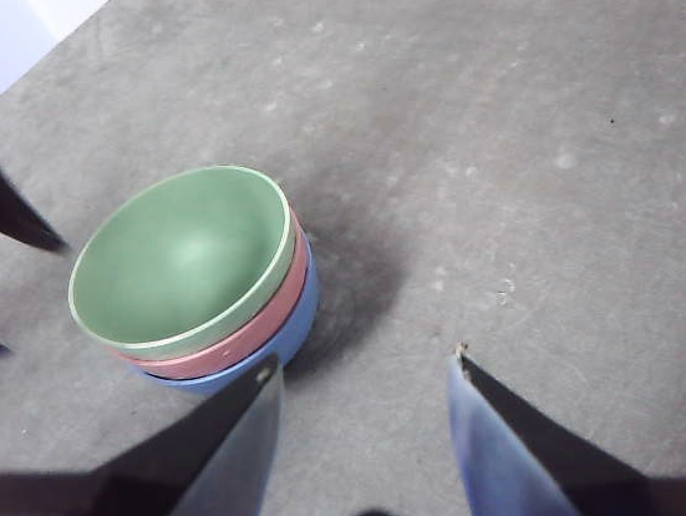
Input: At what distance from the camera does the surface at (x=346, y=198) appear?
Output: 0.503 m.
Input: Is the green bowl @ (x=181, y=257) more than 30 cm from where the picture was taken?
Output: yes
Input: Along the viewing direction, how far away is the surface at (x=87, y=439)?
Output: Depth: 0.432 m.
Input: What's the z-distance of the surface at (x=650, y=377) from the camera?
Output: That's 0.337 m.
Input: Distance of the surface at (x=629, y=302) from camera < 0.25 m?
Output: no
